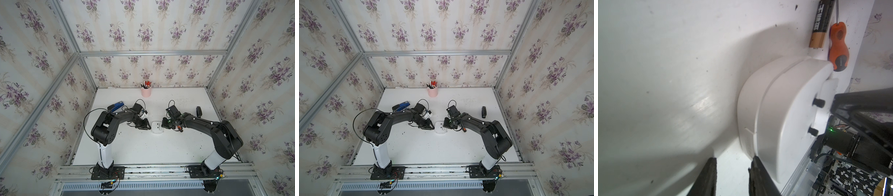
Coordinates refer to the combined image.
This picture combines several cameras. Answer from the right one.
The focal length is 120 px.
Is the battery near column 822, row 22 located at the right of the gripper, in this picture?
Yes.
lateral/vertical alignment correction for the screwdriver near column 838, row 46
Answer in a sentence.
Lining up the fingers on the screwdriver near column 838, row 46 means moving them 0.17m to the right and 0.06m up.
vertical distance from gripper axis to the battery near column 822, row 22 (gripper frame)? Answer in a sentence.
Seen from the wrist camera, the battery near column 822, row 22 sits off the gripper axis vertically, at 0.09m up.
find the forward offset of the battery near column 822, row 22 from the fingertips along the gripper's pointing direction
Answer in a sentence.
The forward distance from the fingertips along the tool axis to the battery near column 822, row 22 is 0.09m.
